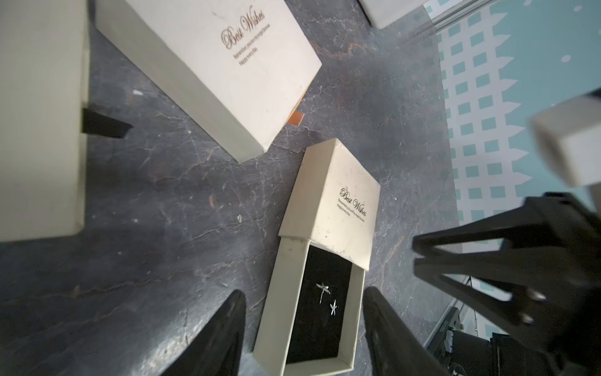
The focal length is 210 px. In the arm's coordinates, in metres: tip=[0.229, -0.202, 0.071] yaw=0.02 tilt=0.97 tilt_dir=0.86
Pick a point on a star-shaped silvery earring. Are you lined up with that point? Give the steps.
Star-shaped silvery earring: at (322, 286)
Spot straight below the gripper: (239, 278)
Gap right in the image ≈ 0.070 m
Gap up in the image ≈ -0.014 m
Image right, in the arm's axes = (cos(yaw), sin(yaw)) = (cos(0.02), sin(0.02)) = (1.000, 0.020)
Image up, in the arm's axes = (-sin(yaw), cos(yaw)) = (-0.020, 1.000)
Move = gap right × image right + gap up × image up = 0.070 × (1.000, 0.020) + (-0.014) × (-0.020, 1.000) = (0.070, -0.013) m
New position = tip + move = (0.229, -0.202) + (0.070, -0.013) = (0.299, -0.215) m
Distance to move = √(0.070² + (-0.013)²) = 0.071 m
Lined up (within 0.02 m)? 0.071 ≥ 0.02, so no
